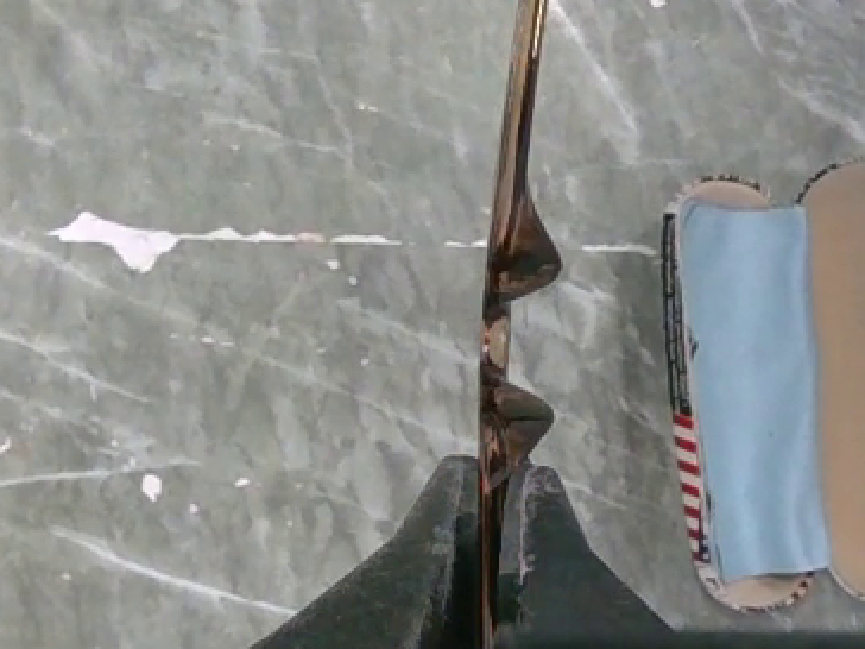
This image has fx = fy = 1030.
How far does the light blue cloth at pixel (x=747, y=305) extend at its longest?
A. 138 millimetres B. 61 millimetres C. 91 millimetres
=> A
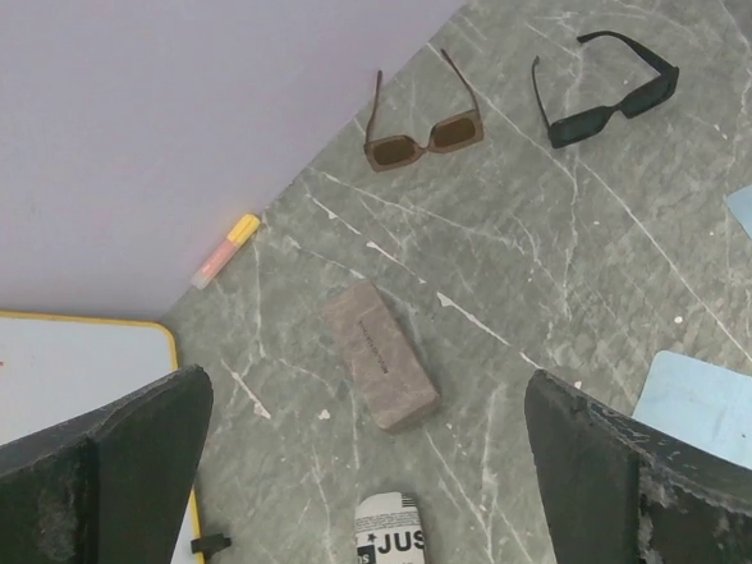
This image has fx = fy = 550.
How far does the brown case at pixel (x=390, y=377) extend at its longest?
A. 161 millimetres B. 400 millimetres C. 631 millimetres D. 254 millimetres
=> A
